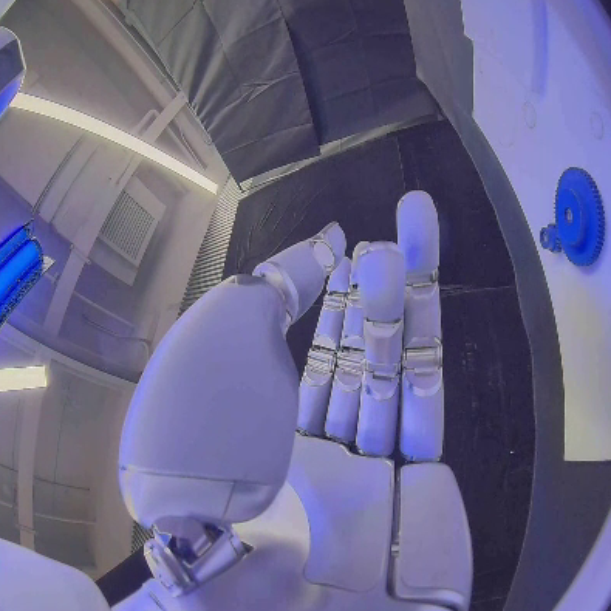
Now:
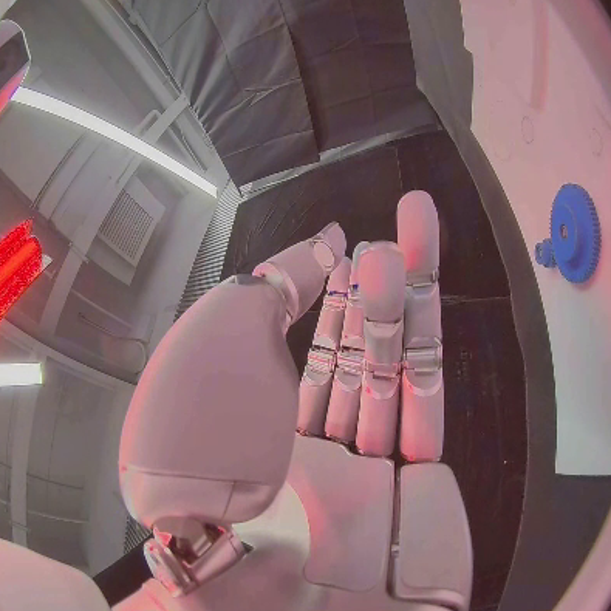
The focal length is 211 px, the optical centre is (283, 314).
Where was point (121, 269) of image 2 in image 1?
[123, 270]
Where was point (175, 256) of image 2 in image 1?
[177, 254]
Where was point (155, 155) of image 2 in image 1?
[154, 154]
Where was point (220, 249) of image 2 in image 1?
[221, 246]
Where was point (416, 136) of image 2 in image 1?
[417, 127]
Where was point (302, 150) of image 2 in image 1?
[302, 144]
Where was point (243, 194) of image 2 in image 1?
[244, 189]
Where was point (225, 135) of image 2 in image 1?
[224, 131]
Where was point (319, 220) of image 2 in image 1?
[320, 214]
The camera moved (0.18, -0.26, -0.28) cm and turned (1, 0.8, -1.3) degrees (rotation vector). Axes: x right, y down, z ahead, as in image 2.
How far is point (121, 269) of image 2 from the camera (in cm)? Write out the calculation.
Match in image 1: (123, 270)
Lens distortion: too large to triangulate
Depth ≈ 135.4 cm
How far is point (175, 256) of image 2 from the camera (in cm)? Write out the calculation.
Match in image 1: (177, 254)
Lens distortion: too large to triangulate
Depth ≈ 168.1 cm
